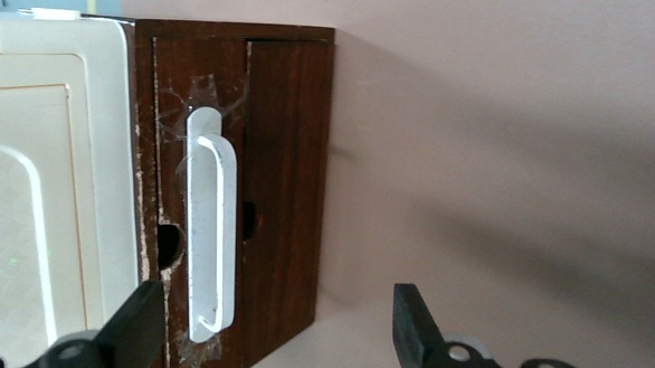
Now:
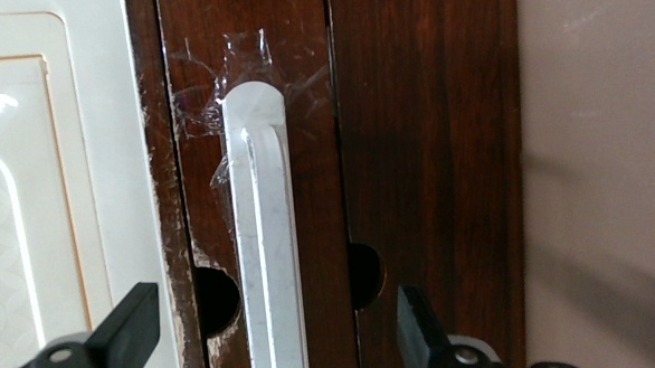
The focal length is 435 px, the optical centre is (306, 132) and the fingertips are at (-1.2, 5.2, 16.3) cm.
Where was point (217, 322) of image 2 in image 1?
[166, 258]
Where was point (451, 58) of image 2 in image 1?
[303, 93]
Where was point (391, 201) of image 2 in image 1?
[267, 176]
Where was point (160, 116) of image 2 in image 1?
[148, 129]
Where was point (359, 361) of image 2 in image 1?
[243, 272]
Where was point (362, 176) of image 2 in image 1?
[255, 161]
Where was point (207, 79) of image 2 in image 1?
[179, 105]
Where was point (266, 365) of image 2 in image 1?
[201, 279]
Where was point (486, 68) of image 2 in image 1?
[318, 99]
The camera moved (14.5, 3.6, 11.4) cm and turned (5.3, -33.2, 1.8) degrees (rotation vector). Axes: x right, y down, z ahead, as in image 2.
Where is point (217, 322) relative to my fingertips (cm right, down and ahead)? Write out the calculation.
In image 1: (166, 258)
Lens distortion: small
Without the rotation = (166, 258) rotated by (-5.3, 33.2, -1.8) degrees = (430, 303)
Parallax in x = 430 - 217 = 213 px
Pixels from centre = 430 - 306 = 124 px
Depth = (focal length × move right - pixels from centre × move ahead) / parallax = (435 × 14.5 - 124 × 11.4) / 213 = (6307.5 - 1413.6) / 213 = 4893.9 / 213 = 23.0 cm
Right of the camera = (x - centre x) × depth / focal length = (217 - 306) × 23.0 / 435 = -4.7 cm
Down from the camera = (y - centre y) × depth / focal length = (322 - 132) × 23.0 / 435 = 10.0 cm
Offset = (right, down, depth) - fingertips = (-4.7, 10.0, 23.0) - (-1.2, 5.2, 16.3) = (-3.5, 4.8, 6.7) cm
Between the fingers? no
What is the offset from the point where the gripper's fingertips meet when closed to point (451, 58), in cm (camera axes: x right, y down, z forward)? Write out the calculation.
In image 1: (303, 93)
Lens distortion: small
Without the rotation = (303, 93) rotated by (-5.3, 33.2, -1.8) degrees = (585, 127)
Parallax in x = 585 - 451 = 134 px
Pixels from centre = 585 - 306 = 279 px
Depth = (focal length × move right - pixels from centre × move ahead) / parallax = (435 × 14.5 - 279 × 11.4) / 134 = (6307.5 - 3180.6) / 134 = 3126.9 / 134 = 23.3 cm
Right of the camera = (x - centre x) × depth / focal length = (451 - 306) × 23.3 / 435 = 7.8 cm
Down from the camera = (y - centre y) × depth / focal length = (58 - 132) × 23.3 / 435 = -4.0 cm
Offset = (right, down, depth) - fingertips = (7.8, -4.0, 23.3) - (-1.2, 5.2, 16.3) = (9.0, -9.2, 7.0) cm
Between the fingers? no
